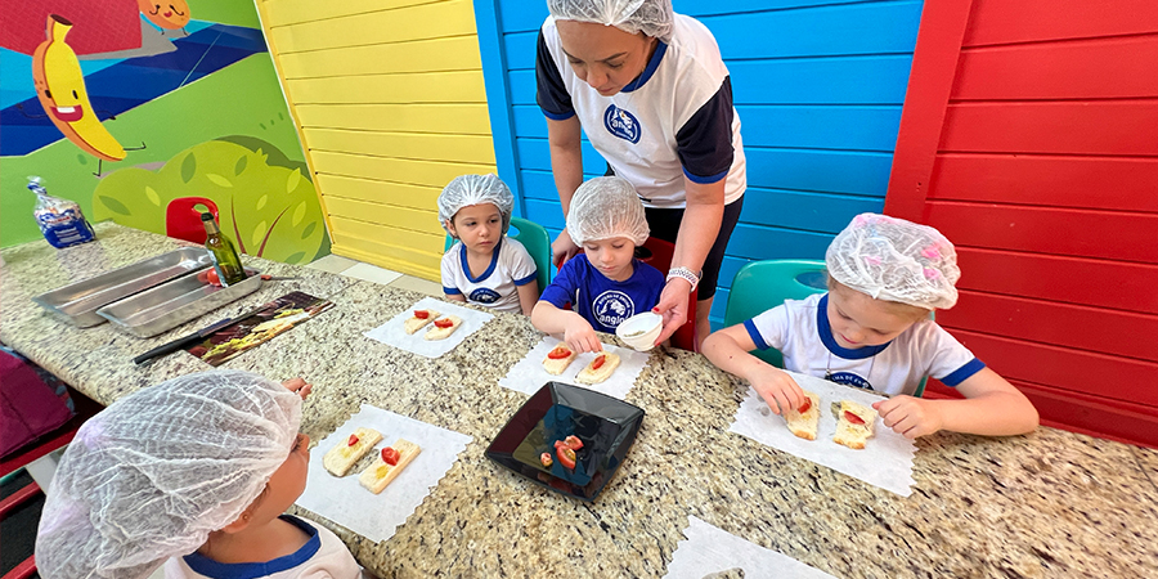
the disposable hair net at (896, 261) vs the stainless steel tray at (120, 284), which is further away The stainless steel tray.
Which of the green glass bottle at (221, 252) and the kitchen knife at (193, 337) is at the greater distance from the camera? The green glass bottle.
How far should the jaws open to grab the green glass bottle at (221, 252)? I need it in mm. Roughly 52 mm.
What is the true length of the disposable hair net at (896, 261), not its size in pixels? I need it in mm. Roughly 216 mm.
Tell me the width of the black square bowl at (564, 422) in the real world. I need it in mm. Roughly 187 mm.
